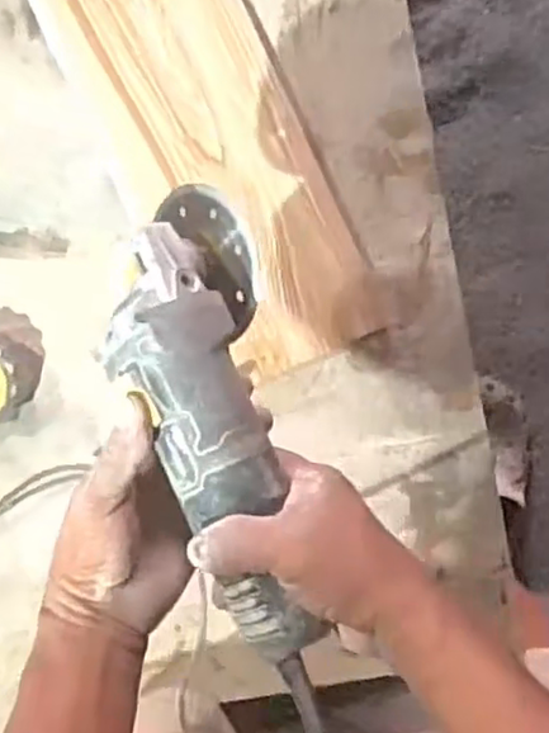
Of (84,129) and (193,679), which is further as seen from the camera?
(193,679)

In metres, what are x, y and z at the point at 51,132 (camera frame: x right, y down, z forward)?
(-0.206, -0.217, 0.727)

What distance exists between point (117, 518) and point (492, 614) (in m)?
0.481

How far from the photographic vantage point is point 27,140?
0.729 meters

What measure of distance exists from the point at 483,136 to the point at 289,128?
47.3 centimetres

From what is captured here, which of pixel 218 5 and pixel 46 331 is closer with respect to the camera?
pixel 218 5

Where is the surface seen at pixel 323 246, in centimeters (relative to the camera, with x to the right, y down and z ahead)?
(4.5, -11.0, 73.5)

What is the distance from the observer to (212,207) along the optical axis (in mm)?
512

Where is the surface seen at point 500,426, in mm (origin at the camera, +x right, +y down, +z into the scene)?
(296, 77, 1093)

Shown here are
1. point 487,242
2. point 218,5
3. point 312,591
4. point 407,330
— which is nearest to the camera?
point 312,591

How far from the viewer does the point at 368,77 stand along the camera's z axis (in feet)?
2.346

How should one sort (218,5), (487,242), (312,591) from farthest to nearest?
(487,242)
(218,5)
(312,591)

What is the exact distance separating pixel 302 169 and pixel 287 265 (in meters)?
0.088

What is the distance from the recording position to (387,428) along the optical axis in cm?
77.7

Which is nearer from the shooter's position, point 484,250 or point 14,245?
point 14,245

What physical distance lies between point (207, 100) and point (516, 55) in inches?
21.53

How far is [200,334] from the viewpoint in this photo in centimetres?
45.6

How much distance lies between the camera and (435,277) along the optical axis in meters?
0.743

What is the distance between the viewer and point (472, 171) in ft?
3.625

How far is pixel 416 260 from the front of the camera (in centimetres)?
74.0

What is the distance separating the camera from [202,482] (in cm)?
45.2

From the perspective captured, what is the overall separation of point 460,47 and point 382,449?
59.3 centimetres

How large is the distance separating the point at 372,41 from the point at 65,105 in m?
0.284
